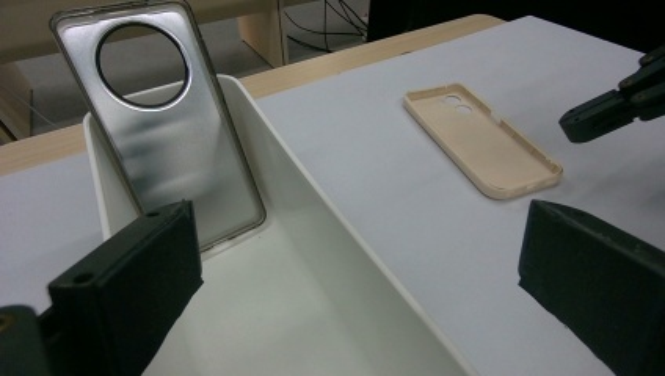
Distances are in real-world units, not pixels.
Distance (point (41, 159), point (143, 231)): 39.7 cm
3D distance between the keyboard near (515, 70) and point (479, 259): No keyboard in view
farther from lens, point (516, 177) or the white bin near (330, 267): Point (516, 177)
